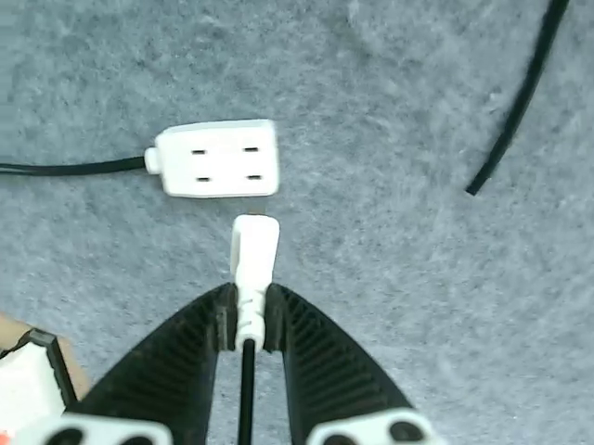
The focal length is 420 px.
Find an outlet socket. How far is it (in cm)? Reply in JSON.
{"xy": [216, 158], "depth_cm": 19.1}
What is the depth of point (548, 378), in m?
0.249
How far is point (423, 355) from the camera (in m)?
0.245
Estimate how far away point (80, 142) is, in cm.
21.1
